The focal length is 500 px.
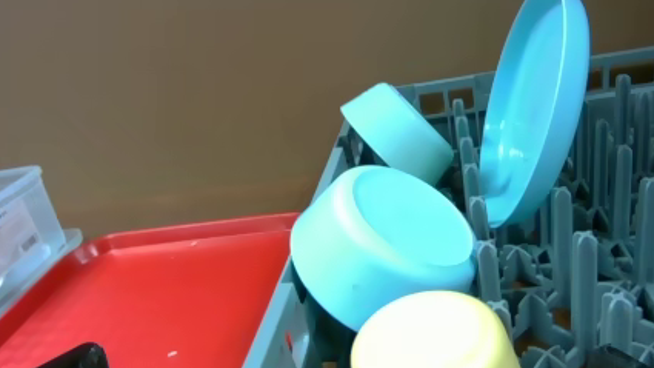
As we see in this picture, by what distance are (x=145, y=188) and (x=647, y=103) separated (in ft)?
2.02

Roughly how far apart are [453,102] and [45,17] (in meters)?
0.50

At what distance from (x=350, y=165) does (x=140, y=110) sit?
0.35 m

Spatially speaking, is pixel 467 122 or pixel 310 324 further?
pixel 467 122

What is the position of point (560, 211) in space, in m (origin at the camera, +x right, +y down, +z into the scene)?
(0.148, 0.018, 0.309)

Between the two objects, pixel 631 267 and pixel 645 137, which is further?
pixel 645 137

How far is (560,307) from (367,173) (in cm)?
16.4

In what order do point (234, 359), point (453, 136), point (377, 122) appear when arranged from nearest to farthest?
point (234, 359) → point (377, 122) → point (453, 136)

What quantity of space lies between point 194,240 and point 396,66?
300 millimetres

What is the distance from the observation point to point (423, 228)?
28.2cm

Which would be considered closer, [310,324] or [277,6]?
[310,324]

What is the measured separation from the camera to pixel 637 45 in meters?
0.52

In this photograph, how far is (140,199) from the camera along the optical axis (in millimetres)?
706

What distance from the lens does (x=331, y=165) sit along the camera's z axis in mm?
402

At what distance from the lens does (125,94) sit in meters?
0.65

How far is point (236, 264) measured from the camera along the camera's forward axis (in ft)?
1.60

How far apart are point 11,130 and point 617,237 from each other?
0.74 meters

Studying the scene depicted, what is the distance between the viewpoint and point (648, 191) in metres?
0.29

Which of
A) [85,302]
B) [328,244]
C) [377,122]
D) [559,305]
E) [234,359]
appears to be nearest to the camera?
[328,244]

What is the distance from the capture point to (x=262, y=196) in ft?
2.04

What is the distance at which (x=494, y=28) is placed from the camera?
53.8 cm

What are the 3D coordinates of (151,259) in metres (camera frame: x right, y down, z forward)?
(-0.186, 0.080, 0.538)

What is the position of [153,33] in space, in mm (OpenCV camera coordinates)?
(-207, -181, 606)
